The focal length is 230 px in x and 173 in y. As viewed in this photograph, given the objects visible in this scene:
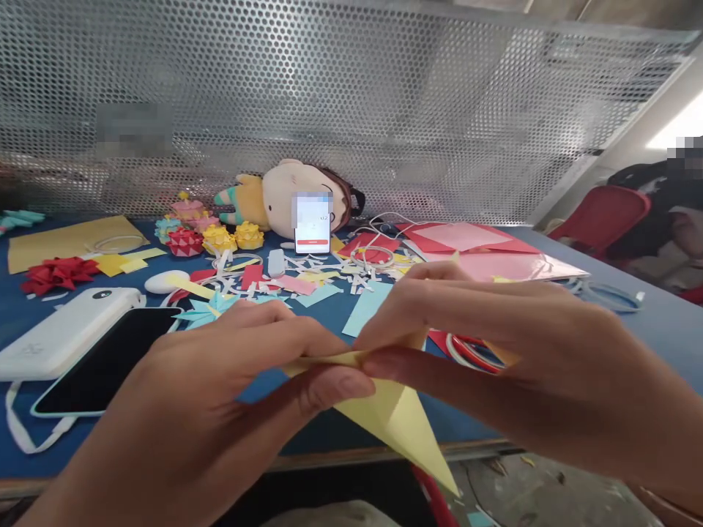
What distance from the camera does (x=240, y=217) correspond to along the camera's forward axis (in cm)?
51.5

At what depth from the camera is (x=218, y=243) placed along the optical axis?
0.419 metres

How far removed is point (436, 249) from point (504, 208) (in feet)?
1.150

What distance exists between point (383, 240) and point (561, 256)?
16.57 inches

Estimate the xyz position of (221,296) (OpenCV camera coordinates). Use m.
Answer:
(-0.197, 0.067, 0.329)

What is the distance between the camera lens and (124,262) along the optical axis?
0.382 metres

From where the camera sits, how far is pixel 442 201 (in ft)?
2.219

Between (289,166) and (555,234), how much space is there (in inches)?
101.30

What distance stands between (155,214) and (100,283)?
1.198 ft

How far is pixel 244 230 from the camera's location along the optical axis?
45.2cm

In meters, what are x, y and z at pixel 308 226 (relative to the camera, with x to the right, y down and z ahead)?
(-0.090, -0.100, 0.464)

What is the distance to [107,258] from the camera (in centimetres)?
38.7

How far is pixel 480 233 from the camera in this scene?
66.7cm

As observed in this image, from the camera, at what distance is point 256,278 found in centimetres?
38.5

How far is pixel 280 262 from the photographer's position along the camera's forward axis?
1.385 ft

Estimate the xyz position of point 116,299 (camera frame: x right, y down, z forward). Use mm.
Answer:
(-324, 65, 282)
